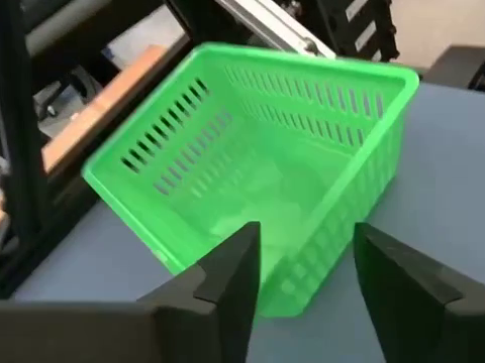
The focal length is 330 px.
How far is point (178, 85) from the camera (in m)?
0.194
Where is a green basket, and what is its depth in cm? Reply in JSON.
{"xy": [259, 140], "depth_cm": 21.3}
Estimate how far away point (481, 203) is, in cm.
14.1
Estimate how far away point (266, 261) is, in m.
0.162
